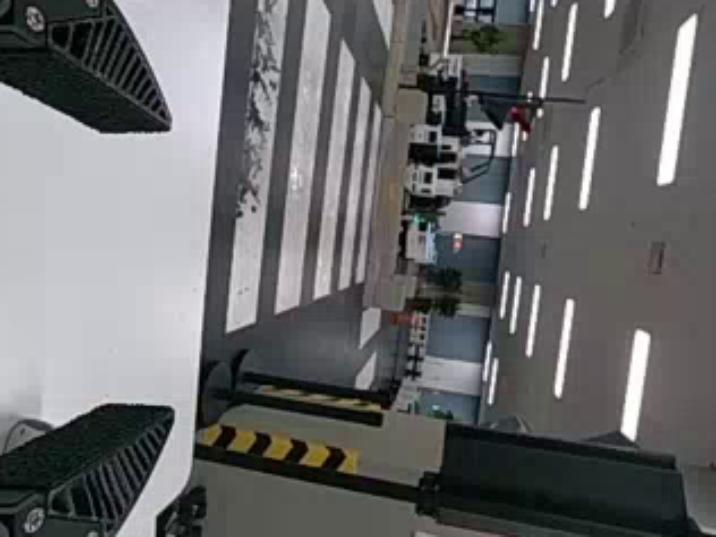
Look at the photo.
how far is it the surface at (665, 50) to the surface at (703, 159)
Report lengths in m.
1.476 m
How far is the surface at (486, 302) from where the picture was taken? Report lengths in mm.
13104 mm
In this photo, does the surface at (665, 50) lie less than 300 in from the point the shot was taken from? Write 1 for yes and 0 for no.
1
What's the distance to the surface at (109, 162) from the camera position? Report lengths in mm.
519 mm
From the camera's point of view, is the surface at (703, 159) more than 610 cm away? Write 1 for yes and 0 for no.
0
